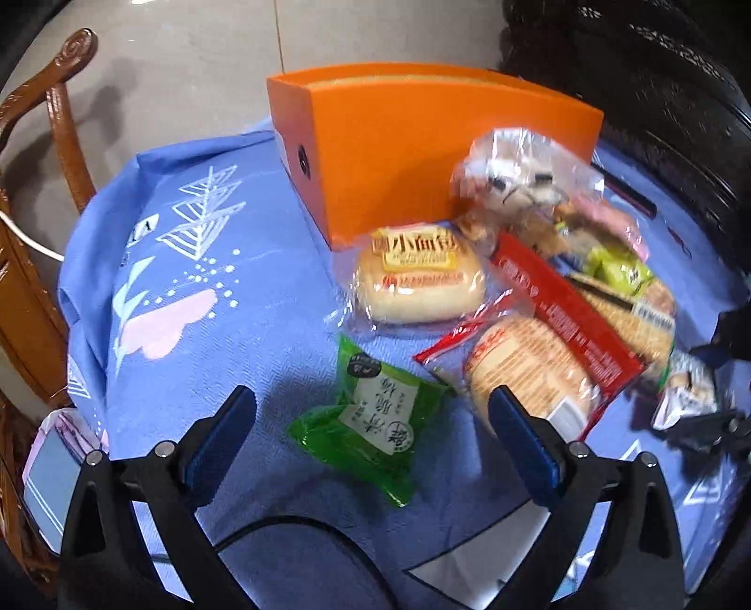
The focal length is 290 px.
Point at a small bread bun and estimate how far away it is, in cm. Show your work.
Pixel: (418, 274)
Opposite edges: (354, 279), (481, 268)
Apparent span = √((481 - 354)² + (279 - 268)²) = 127 px
True span ≈ 6.7 cm
Depth = focal length × true span / apparent span = 290 × 6.7 / 127 = 15.3 cm
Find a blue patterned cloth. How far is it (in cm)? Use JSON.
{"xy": [196, 285], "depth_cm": 19.5}
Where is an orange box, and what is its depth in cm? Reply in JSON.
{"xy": [374, 142], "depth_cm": 15.0}
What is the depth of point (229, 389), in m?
0.143
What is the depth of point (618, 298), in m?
0.126
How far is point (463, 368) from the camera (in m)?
0.140
